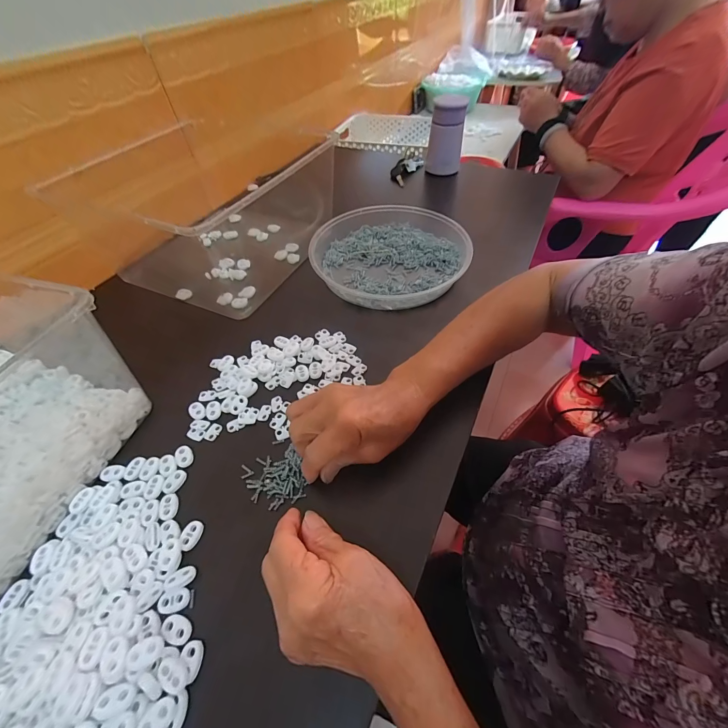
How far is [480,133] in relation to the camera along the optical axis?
1145 millimetres

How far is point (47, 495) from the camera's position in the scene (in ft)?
0.91

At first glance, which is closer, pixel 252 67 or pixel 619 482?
pixel 619 482

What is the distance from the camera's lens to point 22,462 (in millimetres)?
279

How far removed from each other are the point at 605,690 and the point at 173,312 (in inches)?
22.41

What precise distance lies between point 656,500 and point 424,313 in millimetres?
300

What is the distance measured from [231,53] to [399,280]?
0.55 m

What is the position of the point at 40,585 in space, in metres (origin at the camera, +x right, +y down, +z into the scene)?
(-0.250, 0.172, 0.248)

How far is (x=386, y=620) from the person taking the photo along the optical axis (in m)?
0.18

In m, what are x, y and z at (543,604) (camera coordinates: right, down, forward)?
(0.156, 0.209, 0.279)

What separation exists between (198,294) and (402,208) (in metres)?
0.36

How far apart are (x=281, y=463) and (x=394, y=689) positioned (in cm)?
18.4

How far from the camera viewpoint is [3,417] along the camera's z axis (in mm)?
343

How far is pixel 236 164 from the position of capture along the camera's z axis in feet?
2.41

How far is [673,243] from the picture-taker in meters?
1.41

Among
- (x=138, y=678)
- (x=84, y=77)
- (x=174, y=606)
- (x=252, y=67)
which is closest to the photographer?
(x=138, y=678)

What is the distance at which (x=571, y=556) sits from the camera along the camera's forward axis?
0.26 m

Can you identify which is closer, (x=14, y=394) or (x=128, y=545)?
(x=128, y=545)

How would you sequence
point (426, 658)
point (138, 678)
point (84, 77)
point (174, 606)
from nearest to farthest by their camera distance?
point (426, 658) → point (138, 678) → point (174, 606) → point (84, 77)

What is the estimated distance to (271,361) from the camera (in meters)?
0.38

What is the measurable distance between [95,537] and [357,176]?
98.0 centimetres

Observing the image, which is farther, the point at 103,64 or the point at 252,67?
the point at 252,67

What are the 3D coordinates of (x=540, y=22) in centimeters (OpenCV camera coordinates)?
(94.3, -181.9, 171.0)
